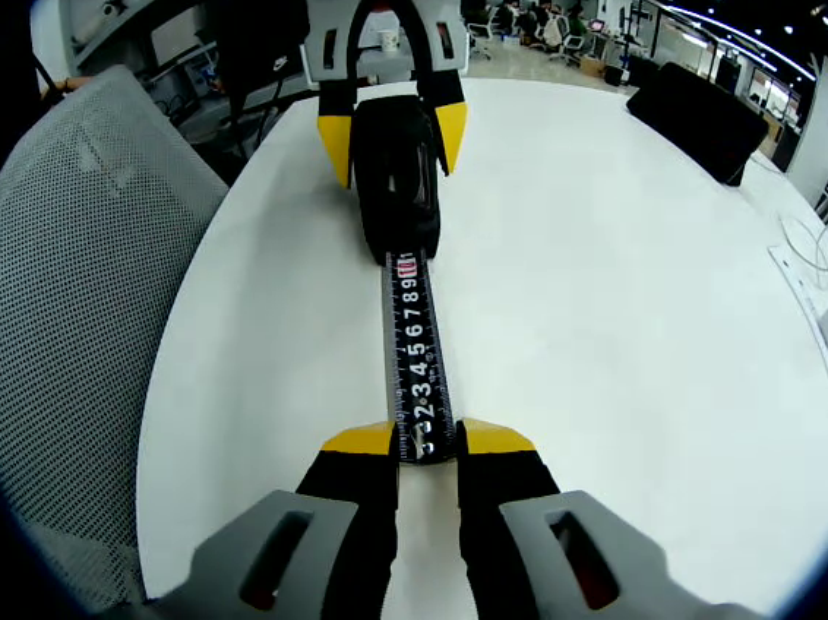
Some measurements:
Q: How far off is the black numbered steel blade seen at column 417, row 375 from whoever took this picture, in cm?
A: 13.4 cm.
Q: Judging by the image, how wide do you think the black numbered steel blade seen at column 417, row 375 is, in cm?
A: 2.3 cm.
